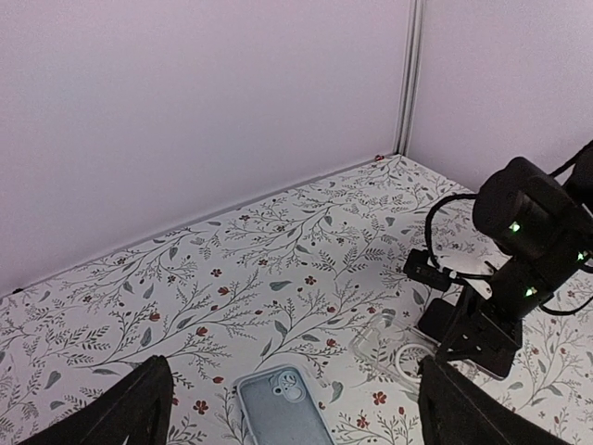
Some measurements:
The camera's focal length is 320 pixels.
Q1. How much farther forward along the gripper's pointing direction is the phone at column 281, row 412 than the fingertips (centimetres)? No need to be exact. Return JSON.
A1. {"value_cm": 11}

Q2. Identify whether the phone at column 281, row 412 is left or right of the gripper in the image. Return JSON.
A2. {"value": "left"}

